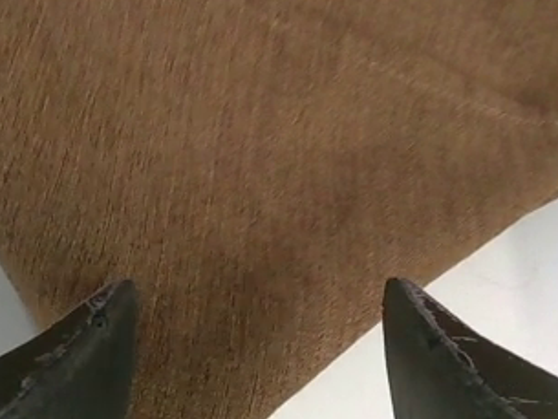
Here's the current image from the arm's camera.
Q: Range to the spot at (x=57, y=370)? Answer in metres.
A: 0.095
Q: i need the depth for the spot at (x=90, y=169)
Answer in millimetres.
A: 170
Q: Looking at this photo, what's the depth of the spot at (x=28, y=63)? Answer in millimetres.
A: 163
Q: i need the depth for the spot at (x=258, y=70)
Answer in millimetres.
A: 197
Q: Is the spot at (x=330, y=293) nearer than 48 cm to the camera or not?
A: yes
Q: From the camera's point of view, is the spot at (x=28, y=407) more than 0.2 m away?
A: no
